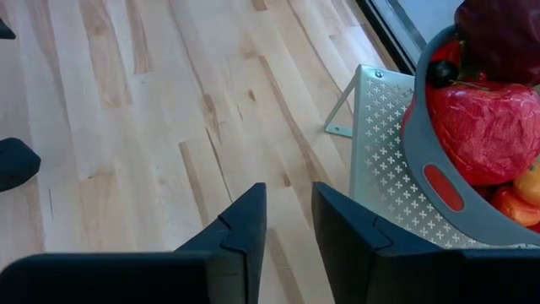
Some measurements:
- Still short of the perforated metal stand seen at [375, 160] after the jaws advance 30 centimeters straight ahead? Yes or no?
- no
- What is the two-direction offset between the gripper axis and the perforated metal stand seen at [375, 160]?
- right: 9.4 centimeters, then down: 4.8 centimeters
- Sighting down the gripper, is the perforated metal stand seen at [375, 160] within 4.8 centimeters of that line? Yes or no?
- no
